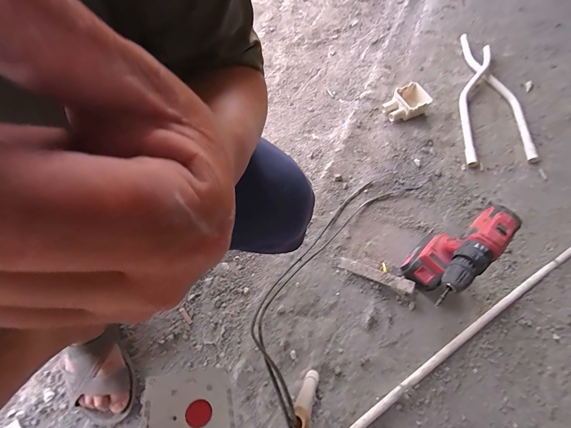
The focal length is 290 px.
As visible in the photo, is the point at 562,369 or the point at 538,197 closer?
the point at 562,369

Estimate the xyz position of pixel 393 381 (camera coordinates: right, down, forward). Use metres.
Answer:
(0.211, 0.328, 0.564)

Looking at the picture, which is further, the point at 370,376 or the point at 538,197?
the point at 538,197

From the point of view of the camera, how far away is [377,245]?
2.230 feet

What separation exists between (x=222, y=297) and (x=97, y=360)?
24.8 cm

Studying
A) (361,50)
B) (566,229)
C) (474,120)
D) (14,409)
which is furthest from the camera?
(361,50)

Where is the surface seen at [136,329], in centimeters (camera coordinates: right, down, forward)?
(-31.4, 24.4, 60.8)

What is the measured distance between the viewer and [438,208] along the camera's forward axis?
72.3cm

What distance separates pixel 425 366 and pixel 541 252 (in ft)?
1.282

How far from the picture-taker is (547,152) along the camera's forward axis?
2.479 ft

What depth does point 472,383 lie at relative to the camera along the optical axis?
565 millimetres

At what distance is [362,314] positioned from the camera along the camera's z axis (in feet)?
2.019

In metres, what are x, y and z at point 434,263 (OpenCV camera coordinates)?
(0.299, 0.101, 0.581)

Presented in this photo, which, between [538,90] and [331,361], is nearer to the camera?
[331,361]

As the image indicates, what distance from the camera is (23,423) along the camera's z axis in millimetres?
531

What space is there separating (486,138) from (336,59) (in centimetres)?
53.7

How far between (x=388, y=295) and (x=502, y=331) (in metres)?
0.236

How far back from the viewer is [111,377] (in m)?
0.532

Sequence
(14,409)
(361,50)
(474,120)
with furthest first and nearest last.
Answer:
(361,50) → (474,120) → (14,409)

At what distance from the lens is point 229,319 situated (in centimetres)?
61.0

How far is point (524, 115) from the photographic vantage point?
834mm

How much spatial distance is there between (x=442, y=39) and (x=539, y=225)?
0.744m

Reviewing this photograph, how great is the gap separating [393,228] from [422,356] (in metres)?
0.281
